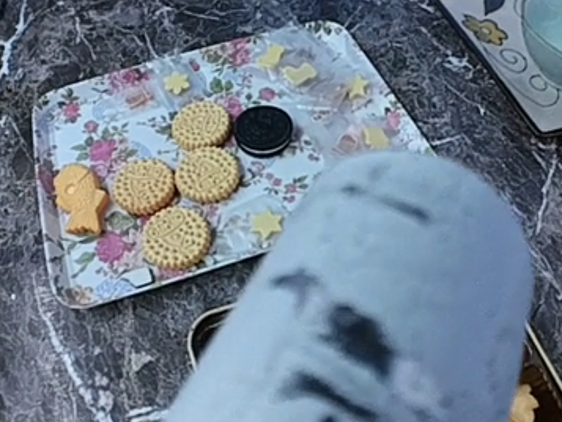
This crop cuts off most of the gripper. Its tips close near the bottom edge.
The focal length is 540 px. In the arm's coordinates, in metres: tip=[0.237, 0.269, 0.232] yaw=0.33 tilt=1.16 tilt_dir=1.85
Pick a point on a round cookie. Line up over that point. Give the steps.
Round cookie: pixel (178, 233)
Where the gripper would land: (346, 418)
Gap right in the picture ≈ -0.092 m
Gap up in the picture ≈ 0.161 m
Picture right, in the arm's axes = (cos(yaw), sin(yaw)) = (cos(0.33), sin(0.33)) = (0.946, 0.324)
Picture up, in the arm's axes = (-sin(yaw), cos(yaw)) = (-0.324, 0.946)
Move = gap right * picture right + gap up * picture up = -0.092 * (0.946, 0.324) + 0.161 * (-0.324, 0.946) = (-0.139, 0.122) m
Goal = tip + move = (0.237, 0.269) + (-0.139, 0.122) = (0.098, 0.391) m
Distance to move = sqrt((-0.139)^2 + 0.122^2) = 0.185 m
Already lined up (within 0.02 m)? 0.185 >= 0.02, so no
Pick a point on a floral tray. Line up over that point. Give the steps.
Floral tray: pixel (109, 120)
Where the gripper would land: (346, 418)
Gap right in the picture ≈ -0.176 m
Gap up in the picture ≈ 0.271 m
Picture right, in the arm's axes = (cos(yaw), sin(yaw)) = (cos(0.33), sin(0.33)) = (0.946, 0.324)
Picture up, in the arm's axes = (-sin(yaw), cos(yaw)) = (-0.324, 0.946)
Move = gap right * picture right + gap up * picture up = -0.176 * (0.946, 0.324) + 0.271 * (-0.324, 0.946) = (-0.254, 0.199) m
Goal = tip + move = (0.237, 0.269) + (-0.254, 0.199) = (-0.017, 0.468) m
Distance to move = sqrt((-0.254)^2 + 0.199^2) = 0.323 m
Already lined up (within 0.02 m)? 0.323 >= 0.02, so no
